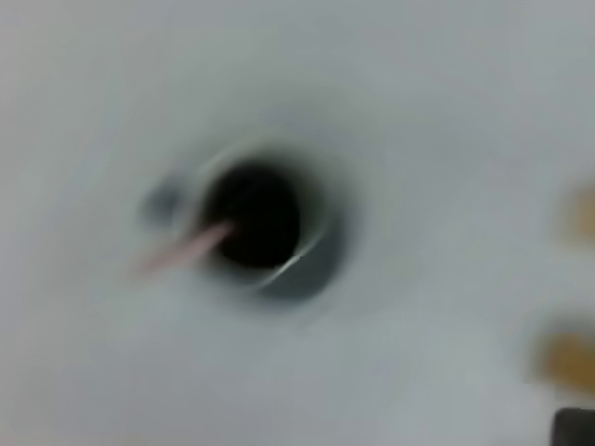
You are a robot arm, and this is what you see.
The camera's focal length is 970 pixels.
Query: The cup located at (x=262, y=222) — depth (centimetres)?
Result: 61.1 centimetres
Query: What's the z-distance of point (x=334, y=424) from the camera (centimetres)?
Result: 61.1 centimetres
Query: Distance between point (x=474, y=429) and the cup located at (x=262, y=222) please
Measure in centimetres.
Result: 18.3 centimetres
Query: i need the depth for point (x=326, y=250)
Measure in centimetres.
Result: 62.9 centimetres
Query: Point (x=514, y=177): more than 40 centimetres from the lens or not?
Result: yes
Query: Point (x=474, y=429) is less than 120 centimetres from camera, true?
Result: yes
